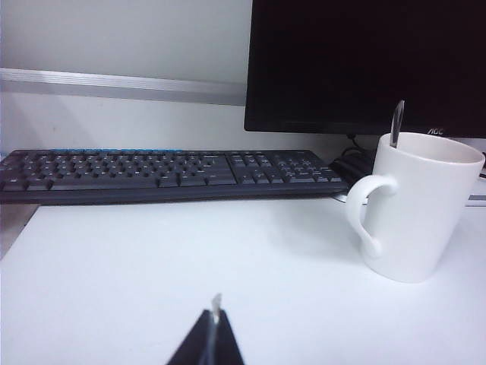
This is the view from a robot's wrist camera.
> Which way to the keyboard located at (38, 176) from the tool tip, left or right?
left
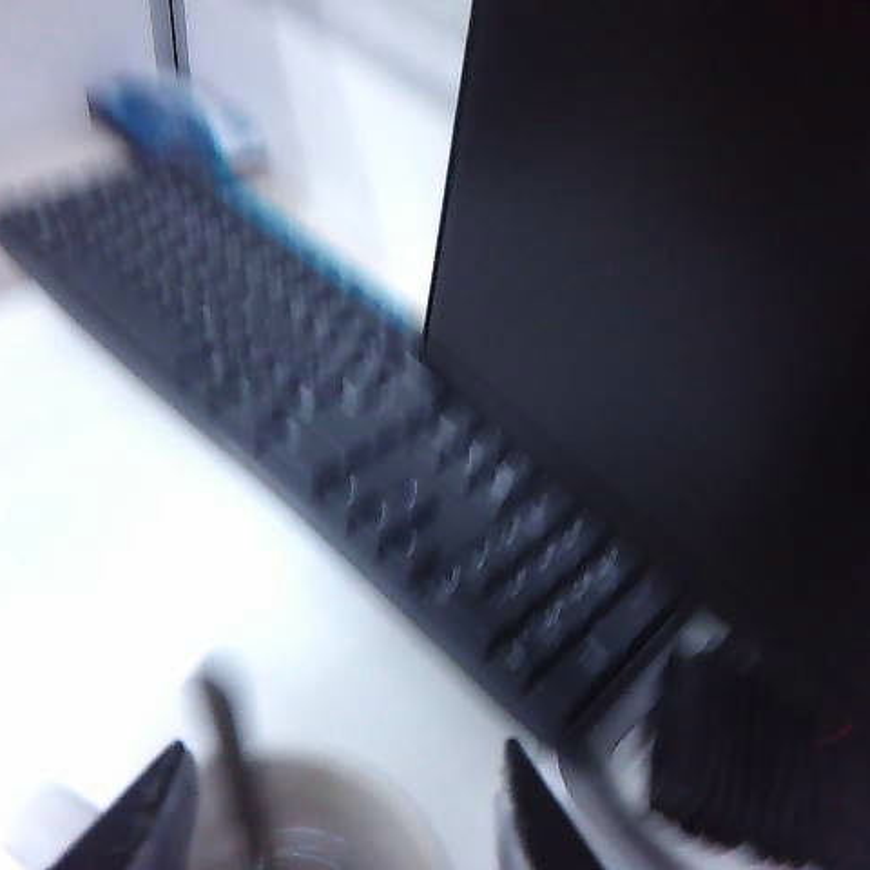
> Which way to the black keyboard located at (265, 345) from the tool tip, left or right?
left
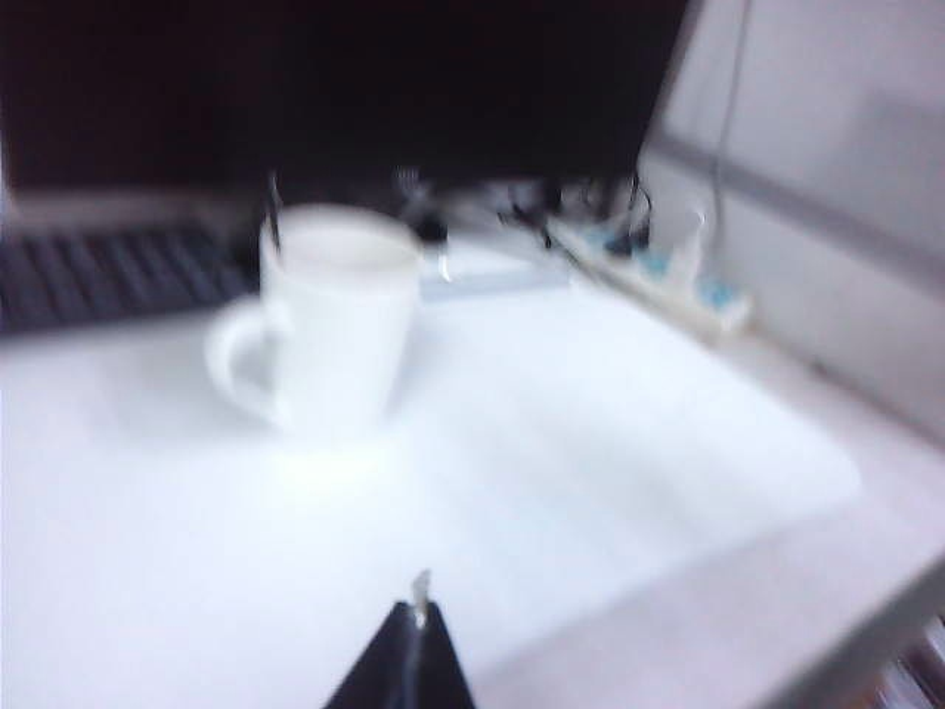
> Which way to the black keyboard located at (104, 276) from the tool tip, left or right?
left
